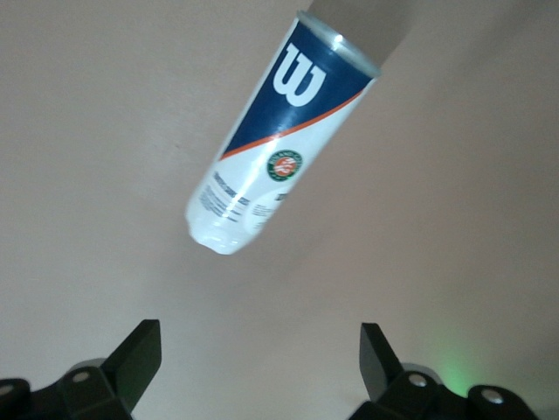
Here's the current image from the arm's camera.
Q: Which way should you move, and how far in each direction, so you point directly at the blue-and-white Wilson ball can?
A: right 0.2 centimetres, up 10.2 centimetres
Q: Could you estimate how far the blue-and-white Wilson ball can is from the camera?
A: around 25.6 centimetres
